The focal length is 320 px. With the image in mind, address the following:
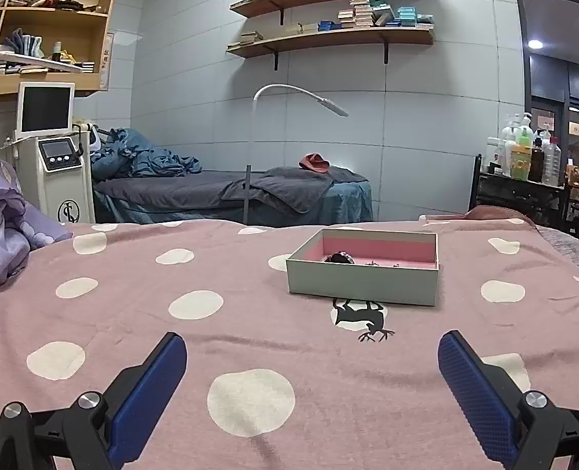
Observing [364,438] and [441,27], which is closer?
[364,438]

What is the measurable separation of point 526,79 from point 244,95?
66.33 inches

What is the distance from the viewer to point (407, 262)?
0.488 m

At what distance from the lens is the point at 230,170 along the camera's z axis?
2120mm

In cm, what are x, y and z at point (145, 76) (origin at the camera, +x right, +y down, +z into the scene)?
(-134.9, -145.8, 243.2)

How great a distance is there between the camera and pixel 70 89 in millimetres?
1266

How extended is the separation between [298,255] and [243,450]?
1.000 ft

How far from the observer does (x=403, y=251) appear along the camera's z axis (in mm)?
495

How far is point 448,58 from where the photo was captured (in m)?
1.262

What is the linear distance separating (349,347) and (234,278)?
0.720 feet

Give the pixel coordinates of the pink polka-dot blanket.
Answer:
(260, 373)

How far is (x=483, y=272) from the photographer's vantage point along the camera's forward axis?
0.410 metres

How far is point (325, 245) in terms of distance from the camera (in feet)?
1.809

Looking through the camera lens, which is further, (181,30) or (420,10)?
(181,30)

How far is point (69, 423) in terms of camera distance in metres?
0.053

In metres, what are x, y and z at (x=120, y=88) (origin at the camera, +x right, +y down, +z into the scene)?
(-1.636, -1.399, 2.457)

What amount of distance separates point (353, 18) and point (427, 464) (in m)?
1.707

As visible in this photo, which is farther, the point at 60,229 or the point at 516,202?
the point at 516,202
